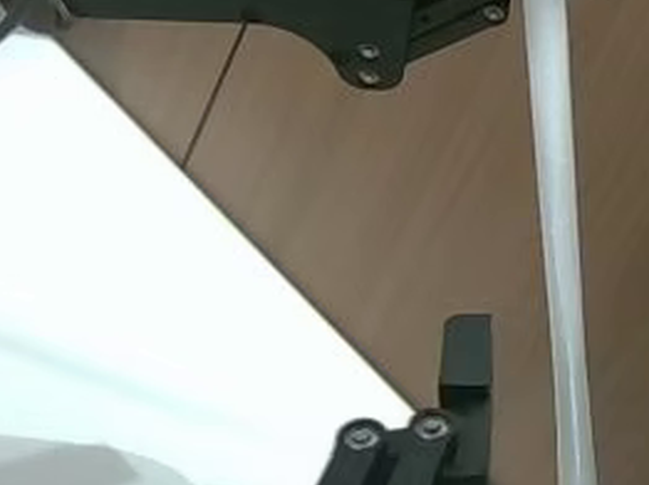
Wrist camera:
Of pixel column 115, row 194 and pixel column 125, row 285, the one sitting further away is pixel column 115, row 194.
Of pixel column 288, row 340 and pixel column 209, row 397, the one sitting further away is pixel column 288, row 340.
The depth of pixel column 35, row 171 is 72.6 centimetres.
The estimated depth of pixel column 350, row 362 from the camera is 65.9 centimetres.
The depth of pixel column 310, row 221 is 67.7 centimetres.
